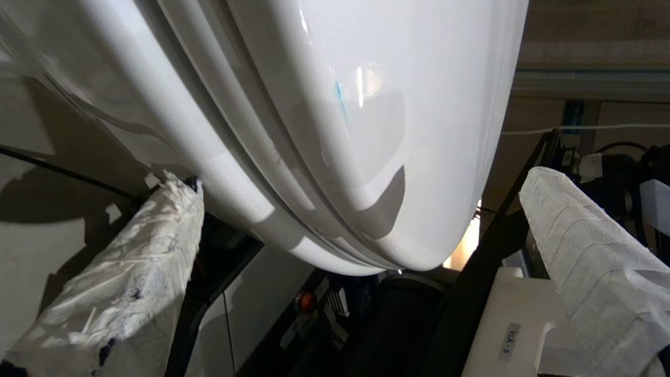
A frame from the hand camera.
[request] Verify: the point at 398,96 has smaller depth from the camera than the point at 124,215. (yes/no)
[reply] Yes.
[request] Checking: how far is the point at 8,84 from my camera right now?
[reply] 41.7 cm.
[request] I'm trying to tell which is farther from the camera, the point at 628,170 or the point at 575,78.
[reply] The point at 575,78.
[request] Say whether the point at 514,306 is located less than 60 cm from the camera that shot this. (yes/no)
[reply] Yes.
